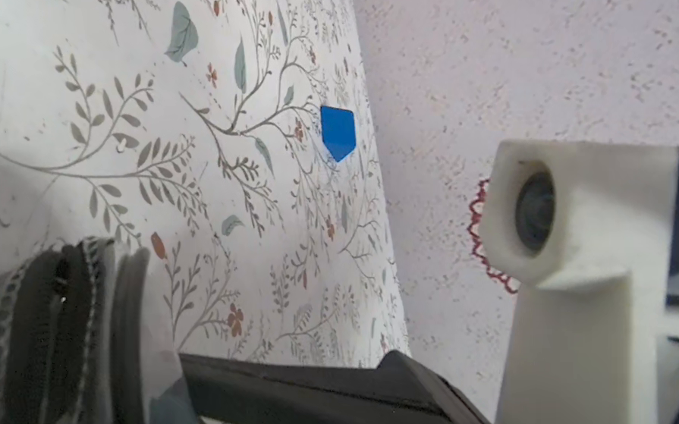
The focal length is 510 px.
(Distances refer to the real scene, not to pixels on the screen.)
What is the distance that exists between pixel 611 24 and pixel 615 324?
565 mm

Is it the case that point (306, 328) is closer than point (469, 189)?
Yes

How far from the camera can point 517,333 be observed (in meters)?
0.171

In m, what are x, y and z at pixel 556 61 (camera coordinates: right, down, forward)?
(0.209, -0.147, 0.642)

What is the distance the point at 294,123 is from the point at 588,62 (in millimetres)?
426

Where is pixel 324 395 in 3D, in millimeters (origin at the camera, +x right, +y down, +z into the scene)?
(-5, 44, 135)

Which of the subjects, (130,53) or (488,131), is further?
(488,131)

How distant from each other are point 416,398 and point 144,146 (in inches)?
4.11

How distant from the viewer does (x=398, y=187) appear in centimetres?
69.4

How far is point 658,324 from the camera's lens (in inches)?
5.28

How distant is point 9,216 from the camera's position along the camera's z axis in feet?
0.327

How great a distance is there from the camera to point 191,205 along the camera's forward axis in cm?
18.1

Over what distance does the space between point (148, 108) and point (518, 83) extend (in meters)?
0.555

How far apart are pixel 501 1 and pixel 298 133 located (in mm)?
416

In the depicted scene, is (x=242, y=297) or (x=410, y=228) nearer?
(x=242, y=297)

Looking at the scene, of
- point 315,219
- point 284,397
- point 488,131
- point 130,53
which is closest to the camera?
point 284,397

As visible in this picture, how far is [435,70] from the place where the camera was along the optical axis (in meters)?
0.668

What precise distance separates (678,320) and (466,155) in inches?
21.64

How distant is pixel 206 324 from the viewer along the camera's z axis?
0.590 ft

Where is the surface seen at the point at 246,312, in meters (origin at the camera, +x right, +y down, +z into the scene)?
(-0.039, 0.039, 0.212)

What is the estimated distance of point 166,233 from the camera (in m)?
0.163

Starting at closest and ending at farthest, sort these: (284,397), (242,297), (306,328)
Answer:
(284,397) → (242,297) → (306,328)

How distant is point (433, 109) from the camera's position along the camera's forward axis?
67.3cm
